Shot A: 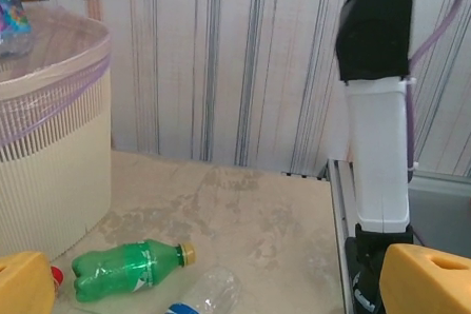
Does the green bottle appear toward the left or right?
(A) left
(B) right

A

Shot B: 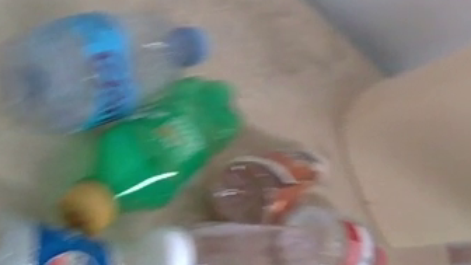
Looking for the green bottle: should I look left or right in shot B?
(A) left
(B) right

A

